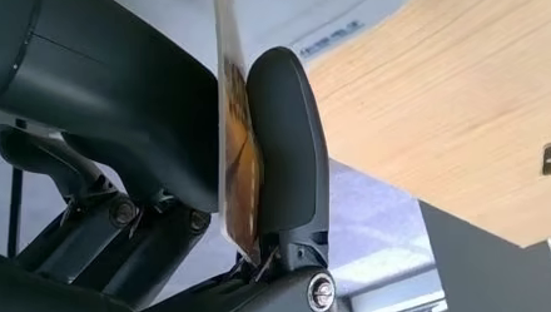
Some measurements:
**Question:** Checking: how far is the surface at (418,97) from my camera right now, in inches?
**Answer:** 11.4

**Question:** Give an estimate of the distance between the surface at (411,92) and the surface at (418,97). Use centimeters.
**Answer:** 0.7

